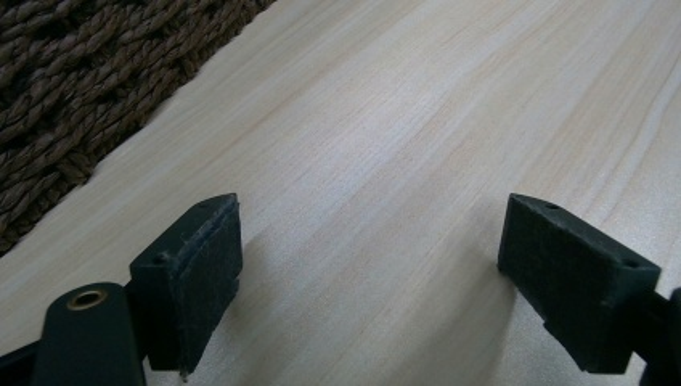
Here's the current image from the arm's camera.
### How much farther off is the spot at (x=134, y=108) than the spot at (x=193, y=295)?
5.4 cm.

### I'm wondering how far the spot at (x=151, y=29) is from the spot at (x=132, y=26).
About 0.6 cm, straight-line.

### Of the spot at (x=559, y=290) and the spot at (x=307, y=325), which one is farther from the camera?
The more distant is the spot at (x=307, y=325).

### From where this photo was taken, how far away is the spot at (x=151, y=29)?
11.7 cm from the camera.

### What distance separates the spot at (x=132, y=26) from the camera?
11.2 cm from the camera.

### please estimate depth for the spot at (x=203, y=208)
That's 8.1 cm.

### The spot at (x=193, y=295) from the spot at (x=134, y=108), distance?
Roughly 8.5 cm.

